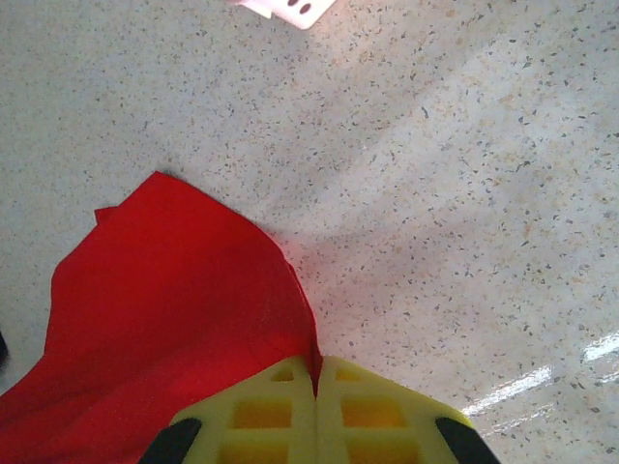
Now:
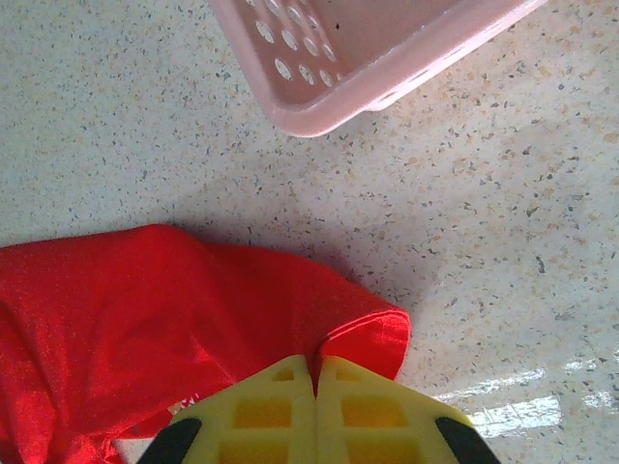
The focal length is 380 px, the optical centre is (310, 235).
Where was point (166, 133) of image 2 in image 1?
[162, 87]
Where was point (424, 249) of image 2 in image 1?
[349, 124]
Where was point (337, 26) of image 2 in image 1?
out of view
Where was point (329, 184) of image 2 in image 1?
[280, 93]
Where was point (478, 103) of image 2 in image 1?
[369, 11]
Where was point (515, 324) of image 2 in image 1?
[416, 162]
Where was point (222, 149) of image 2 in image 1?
[204, 88]
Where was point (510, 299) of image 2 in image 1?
[410, 144]
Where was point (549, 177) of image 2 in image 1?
[420, 49]
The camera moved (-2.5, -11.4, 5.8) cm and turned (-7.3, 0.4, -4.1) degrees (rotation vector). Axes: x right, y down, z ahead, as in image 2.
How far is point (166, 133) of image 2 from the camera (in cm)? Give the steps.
In image 1: (162, 87)
Lens distortion: small
Without the rotation = (162, 87) rotated by (7.3, -0.4, 4.1) degrees = (163, 16)
Parallax in y = 16 − 133 = -117 px
Pixels from centre = 16 − 235 = -219 px
Depth = (focal length × move down − pixels from centre × move ahead) / parallax = (380 × (-11.4) − (-219) × 5.8) / (-117) = (-4332 − (-1270.2)) / (-117) = -3061.8 / (-117) = 26.2 cm
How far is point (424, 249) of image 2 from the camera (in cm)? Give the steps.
In image 1: (349, 124)
Lens distortion: small
Without the rotation = (349, 124) rotated by (7.3, -0.4, 4.1) degrees = (358, 72)
Parallax in y = 72 − 249 = -177 px
Pixels from centre = 72 − 235 = -163 px
Depth = (focal length × move down − pixels from centre × move ahead) / parallax = (380 × (-11.4) − (-163) × 5.8) / (-177) = (-4332 − (-945.4)) / (-177) = -3386.6 / (-177) = 19.1 cm
